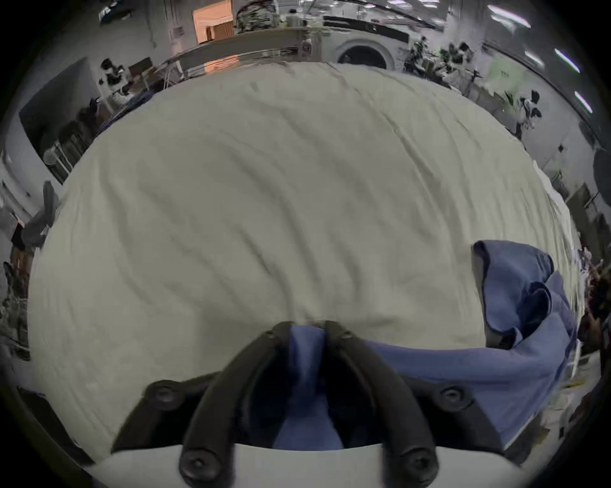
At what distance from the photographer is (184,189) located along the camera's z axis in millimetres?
132

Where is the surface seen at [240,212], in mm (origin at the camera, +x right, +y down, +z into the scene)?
(-50, -25, 131)

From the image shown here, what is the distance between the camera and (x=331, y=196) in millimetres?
142

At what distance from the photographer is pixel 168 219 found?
12.3cm

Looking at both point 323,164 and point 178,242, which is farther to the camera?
point 323,164

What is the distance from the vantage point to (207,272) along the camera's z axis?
0.12 metres

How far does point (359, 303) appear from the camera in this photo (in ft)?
0.36

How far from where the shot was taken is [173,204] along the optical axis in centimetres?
12.8

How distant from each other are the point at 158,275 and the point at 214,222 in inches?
2.43

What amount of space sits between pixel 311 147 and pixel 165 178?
5.80 inches

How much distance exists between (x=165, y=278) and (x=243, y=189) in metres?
0.09

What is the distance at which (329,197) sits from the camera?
0.14 metres

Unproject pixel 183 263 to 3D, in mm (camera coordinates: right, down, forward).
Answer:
(-91, 14, 115)

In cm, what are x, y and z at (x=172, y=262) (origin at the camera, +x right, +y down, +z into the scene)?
(-10.0, 1.4, 11.2)

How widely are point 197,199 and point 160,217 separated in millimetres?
39

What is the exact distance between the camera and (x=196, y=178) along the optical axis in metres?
0.14

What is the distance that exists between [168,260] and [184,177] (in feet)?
0.26

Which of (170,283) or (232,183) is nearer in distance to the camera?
(170,283)

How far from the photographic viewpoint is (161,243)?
11.5 cm

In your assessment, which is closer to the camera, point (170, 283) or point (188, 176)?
point (170, 283)

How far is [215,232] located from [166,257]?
0.04m
